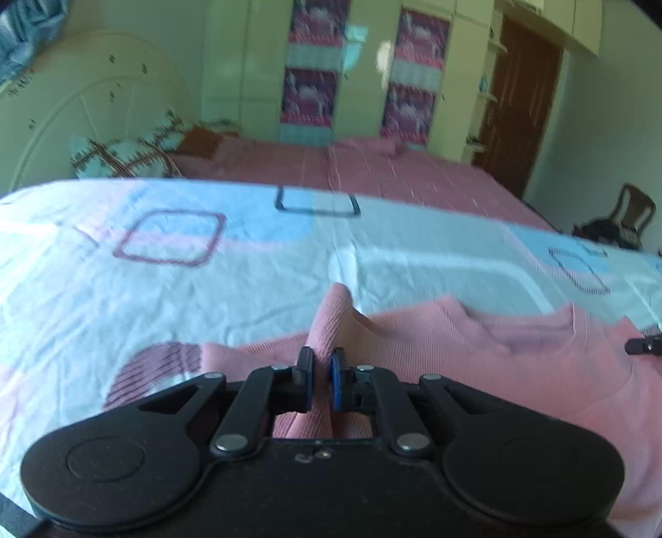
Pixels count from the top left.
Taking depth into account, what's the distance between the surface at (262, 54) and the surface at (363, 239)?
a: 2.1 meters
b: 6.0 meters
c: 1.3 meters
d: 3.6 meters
a
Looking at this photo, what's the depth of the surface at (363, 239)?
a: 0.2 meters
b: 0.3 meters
b
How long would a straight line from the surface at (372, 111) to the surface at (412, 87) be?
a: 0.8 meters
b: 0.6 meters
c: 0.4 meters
c
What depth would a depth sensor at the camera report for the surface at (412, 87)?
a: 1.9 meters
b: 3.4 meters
a
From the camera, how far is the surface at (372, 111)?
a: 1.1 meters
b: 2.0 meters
b
